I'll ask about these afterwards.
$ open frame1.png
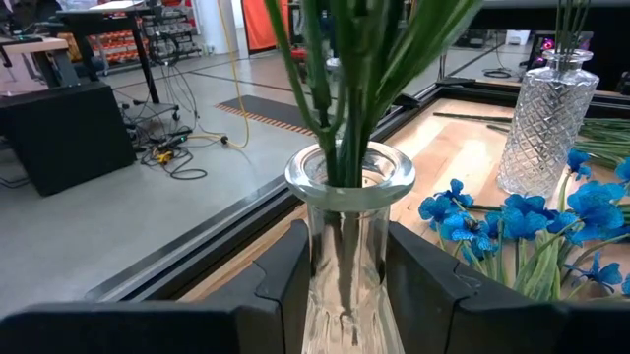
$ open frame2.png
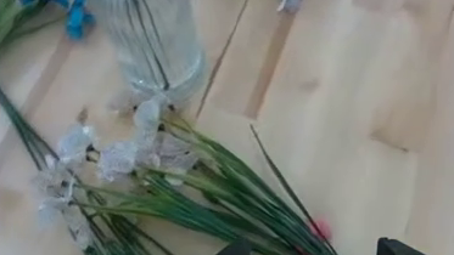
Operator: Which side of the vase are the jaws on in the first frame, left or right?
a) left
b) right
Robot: a
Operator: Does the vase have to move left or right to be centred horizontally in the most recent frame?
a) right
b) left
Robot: a
